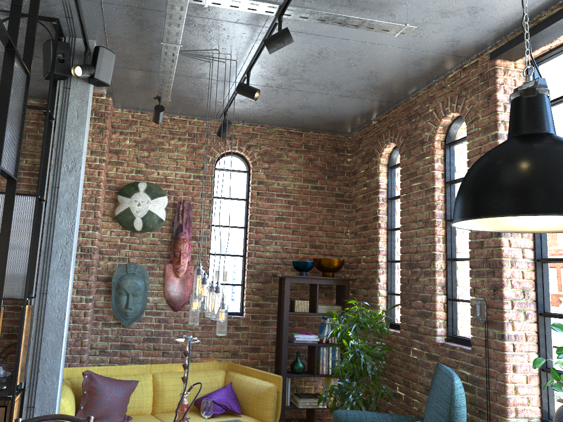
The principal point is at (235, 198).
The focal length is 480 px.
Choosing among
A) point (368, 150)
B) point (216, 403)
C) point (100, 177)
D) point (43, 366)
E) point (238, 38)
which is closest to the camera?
point (43, 366)

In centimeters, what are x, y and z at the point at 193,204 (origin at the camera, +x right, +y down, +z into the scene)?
(-44, 7, 513)

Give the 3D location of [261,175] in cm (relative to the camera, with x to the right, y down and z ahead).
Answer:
(29, -26, 533)

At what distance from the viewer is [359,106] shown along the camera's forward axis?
185 inches

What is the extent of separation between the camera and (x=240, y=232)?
5318 millimetres

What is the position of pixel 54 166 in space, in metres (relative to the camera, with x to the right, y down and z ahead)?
(-1.29, -0.23, 3.44)

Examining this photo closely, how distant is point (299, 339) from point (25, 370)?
263cm

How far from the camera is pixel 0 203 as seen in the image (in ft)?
10.2

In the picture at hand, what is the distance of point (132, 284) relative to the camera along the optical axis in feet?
15.7

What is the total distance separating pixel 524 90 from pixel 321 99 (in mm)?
2958

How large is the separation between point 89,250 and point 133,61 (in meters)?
1.78

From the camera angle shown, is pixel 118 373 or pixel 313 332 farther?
pixel 313 332

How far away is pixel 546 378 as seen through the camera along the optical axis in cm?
305

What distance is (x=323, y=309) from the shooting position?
4956 millimetres

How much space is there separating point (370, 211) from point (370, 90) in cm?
130

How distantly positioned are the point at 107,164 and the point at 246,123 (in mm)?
1566

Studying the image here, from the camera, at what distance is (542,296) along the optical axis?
3.12 m

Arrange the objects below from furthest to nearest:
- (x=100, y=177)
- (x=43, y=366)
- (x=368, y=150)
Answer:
(x=368, y=150) → (x=100, y=177) → (x=43, y=366)

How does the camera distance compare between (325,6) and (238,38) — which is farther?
(238,38)

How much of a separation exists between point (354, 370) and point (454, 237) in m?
1.34

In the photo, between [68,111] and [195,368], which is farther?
[195,368]

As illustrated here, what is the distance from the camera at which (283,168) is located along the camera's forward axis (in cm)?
539

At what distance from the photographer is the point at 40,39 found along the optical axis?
3653 millimetres
